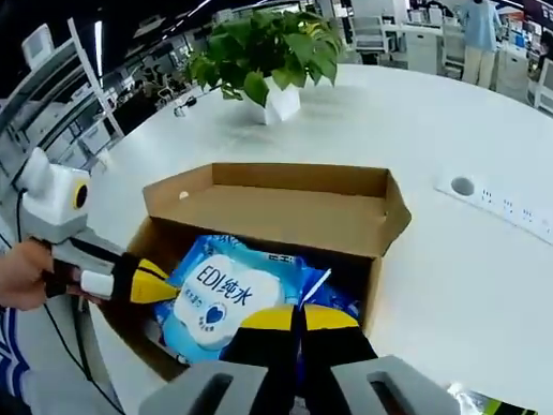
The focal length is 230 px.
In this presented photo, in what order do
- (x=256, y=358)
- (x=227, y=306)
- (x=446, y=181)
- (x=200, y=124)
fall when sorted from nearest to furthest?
(x=256, y=358) → (x=227, y=306) → (x=446, y=181) → (x=200, y=124)

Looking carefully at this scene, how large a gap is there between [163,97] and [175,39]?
1942 millimetres

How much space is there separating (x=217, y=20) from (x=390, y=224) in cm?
687.0

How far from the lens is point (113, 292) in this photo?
14.5 centimetres

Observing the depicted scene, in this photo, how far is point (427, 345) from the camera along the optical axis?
0.156m

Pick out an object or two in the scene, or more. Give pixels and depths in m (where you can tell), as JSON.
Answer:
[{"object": "table", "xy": [469, 295], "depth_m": 0.166}, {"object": "white power strip", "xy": [507, 211]}, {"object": "pack", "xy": [223, 295], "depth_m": 0.160}, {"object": "box", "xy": [277, 215], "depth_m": 0.251}, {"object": "dark green packet", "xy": [494, 413]}, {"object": "potted plant", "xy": [268, 59], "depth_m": 0.395}]

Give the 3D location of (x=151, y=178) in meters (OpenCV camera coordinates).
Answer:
(-0.360, -0.081, 0.576)

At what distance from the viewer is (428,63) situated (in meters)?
1.813

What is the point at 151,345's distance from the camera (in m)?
0.203

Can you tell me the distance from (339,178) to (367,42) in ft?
9.829

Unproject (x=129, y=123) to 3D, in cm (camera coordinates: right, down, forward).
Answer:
(-161.8, -88.4, 195.0)

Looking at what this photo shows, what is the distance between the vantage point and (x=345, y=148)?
396mm

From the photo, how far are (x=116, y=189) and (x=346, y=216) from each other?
2.509 feet

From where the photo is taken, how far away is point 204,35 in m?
4.652

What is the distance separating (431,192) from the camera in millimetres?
273

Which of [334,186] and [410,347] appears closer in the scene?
[410,347]

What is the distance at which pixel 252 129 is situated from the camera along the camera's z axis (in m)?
0.564

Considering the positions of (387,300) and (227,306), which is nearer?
(227,306)
